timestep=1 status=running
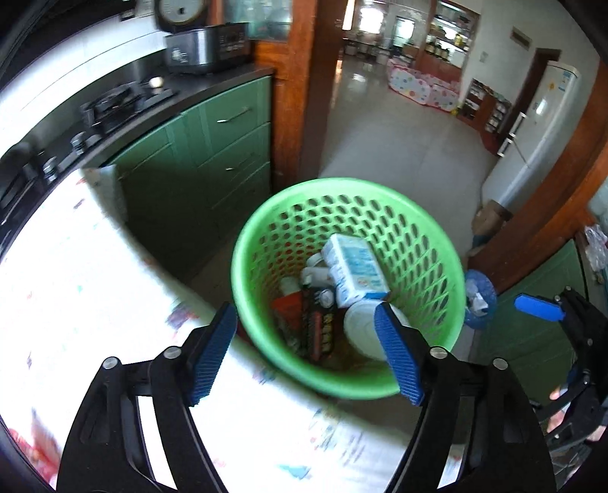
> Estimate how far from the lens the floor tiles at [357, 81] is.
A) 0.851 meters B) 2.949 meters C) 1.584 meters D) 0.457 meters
B)
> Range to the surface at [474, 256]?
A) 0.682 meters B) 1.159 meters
B)
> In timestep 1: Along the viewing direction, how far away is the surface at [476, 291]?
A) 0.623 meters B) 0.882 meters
B)
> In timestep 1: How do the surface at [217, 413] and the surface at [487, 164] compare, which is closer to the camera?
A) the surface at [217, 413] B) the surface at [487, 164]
A)
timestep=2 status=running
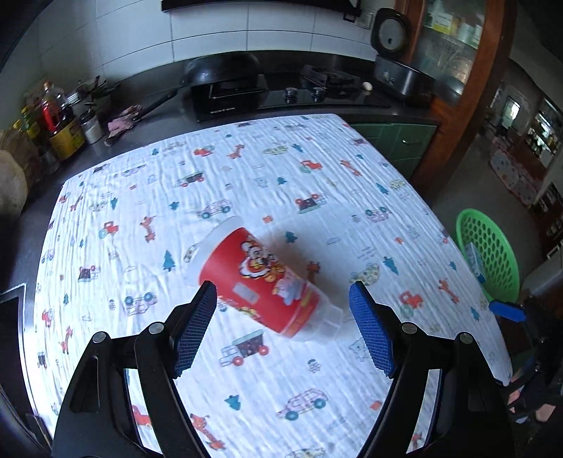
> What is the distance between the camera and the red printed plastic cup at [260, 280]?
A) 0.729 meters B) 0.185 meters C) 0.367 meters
B)
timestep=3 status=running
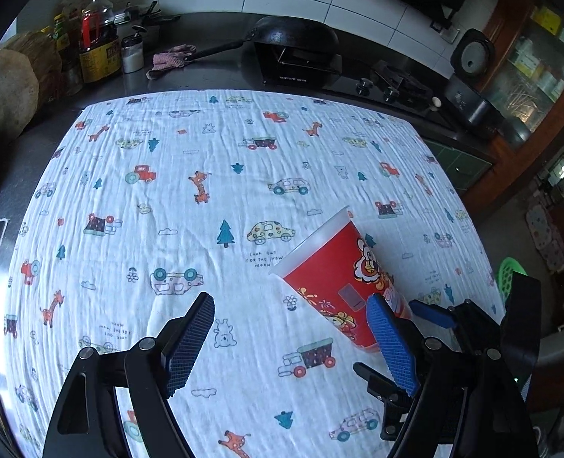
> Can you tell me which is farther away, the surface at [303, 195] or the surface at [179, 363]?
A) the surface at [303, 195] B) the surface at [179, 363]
A)
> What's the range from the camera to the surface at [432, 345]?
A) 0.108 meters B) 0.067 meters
B)
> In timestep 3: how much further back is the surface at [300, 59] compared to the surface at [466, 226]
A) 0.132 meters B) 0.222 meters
B)
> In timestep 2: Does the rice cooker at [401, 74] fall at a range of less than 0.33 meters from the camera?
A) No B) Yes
A)
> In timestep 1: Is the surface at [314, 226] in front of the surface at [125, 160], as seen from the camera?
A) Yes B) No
A)
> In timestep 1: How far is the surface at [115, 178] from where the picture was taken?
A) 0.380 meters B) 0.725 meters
A)
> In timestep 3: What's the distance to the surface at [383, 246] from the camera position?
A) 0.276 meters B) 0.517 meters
A)
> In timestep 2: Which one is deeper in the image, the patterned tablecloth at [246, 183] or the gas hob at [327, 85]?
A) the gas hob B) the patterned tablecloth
A)
